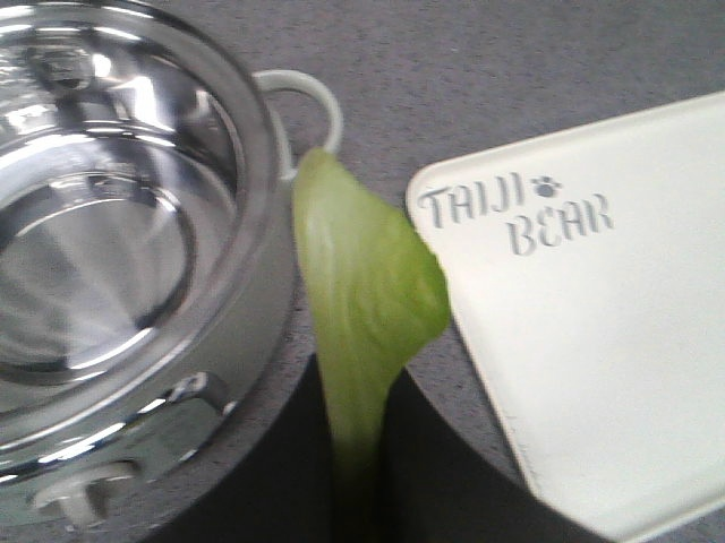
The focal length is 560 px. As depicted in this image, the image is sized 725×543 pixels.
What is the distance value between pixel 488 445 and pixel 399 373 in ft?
0.841

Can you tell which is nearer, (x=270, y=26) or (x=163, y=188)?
(x=163, y=188)

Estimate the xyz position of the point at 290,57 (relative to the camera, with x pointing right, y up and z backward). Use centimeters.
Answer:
(-4.9, 16.3, -47.8)

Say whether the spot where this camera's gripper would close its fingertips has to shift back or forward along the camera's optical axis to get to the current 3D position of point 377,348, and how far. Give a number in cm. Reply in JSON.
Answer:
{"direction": "back", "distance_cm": 2.5}

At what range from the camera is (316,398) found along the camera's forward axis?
0.310 feet

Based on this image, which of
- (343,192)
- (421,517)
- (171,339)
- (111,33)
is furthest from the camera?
(111,33)

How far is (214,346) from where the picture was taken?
0.773 feet

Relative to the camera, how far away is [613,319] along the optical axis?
36.8 cm

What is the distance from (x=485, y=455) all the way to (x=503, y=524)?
0.944ft

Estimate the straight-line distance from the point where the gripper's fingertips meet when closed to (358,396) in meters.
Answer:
0.027

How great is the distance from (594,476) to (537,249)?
5.81 inches

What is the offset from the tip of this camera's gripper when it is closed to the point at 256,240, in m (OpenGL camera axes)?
(-0.040, 0.033, -0.120)

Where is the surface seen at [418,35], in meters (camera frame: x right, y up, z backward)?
(0.062, 0.188, -0.496)

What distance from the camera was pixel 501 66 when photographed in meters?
0.481

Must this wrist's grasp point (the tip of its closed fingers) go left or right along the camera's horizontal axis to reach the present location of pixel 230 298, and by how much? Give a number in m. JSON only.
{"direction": "left", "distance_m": 0.048}

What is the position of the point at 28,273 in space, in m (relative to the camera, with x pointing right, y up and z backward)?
(-0.185, -0.014, -0.328)

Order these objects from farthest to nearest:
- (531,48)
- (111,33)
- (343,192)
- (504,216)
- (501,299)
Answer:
(531,48)
(504,216)
(501,299)
(111,33)
(343,192)

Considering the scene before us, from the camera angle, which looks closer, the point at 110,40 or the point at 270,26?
the point at 110,40

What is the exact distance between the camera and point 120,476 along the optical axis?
233mm

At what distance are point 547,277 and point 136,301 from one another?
264 mm

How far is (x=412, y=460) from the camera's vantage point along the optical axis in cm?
7.6

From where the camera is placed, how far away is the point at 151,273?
1.093ft

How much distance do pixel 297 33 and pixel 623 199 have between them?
0.988ft

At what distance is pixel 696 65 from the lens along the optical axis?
0.489m

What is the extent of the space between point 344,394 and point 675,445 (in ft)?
1.042

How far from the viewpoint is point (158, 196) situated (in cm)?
35.1

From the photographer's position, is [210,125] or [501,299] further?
[501,299]
